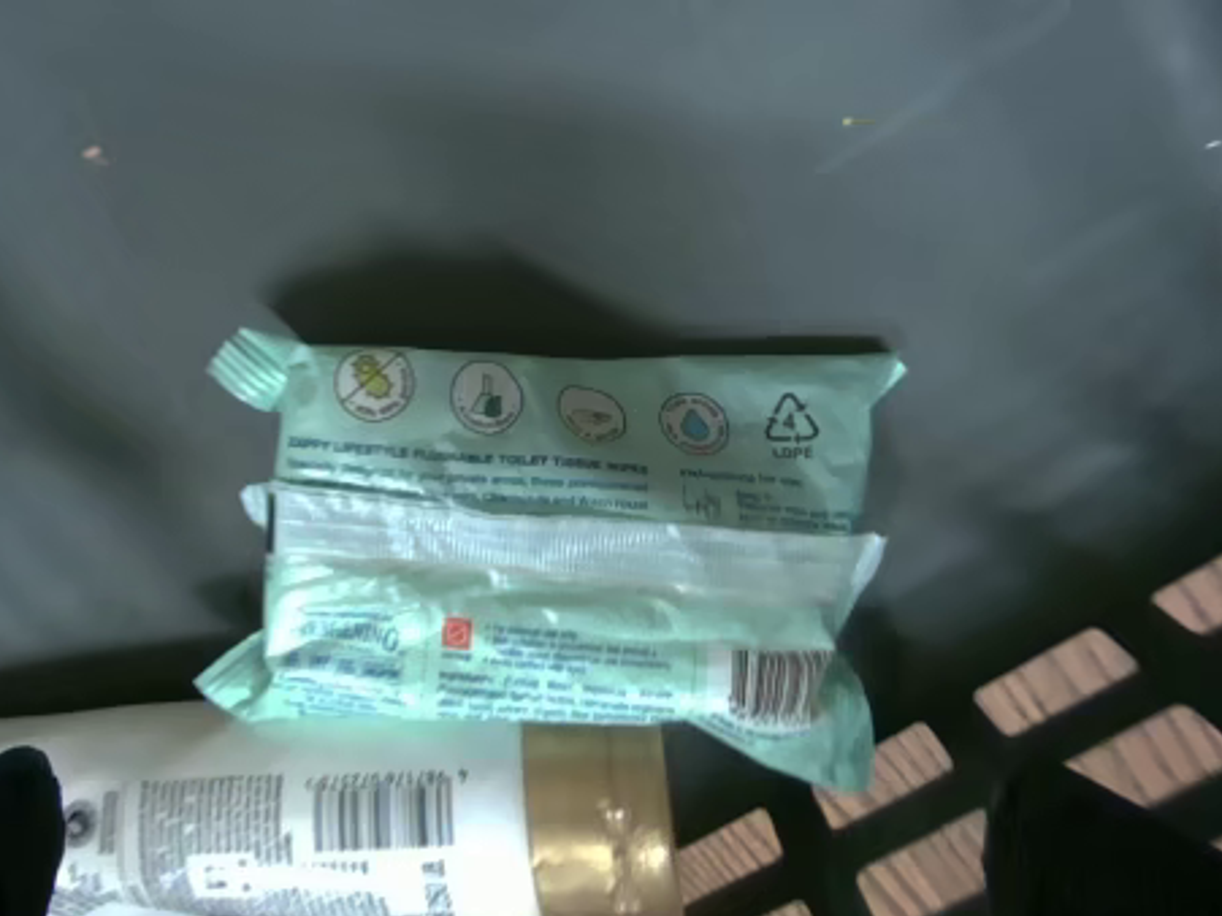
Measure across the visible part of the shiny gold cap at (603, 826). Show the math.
Physical size ≈ 2.4 cm
Edges: (532, 833), (669, 820)
Apparent size = √((669 - 532)² + (833 - 820)²) = 138 px
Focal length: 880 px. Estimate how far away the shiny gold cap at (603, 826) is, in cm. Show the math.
Distance from the camera = focal length × physical size / apparent size = 880 × 2.4 / 138 = 15.3 cm
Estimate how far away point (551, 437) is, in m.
0.15
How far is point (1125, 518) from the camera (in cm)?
17.2
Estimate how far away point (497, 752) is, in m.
0.16
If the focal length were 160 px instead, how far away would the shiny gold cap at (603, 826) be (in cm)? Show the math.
Distance from the camera = focal length × physical size / apparent size = 160 × 2.4 / 138 = 2.8 cm
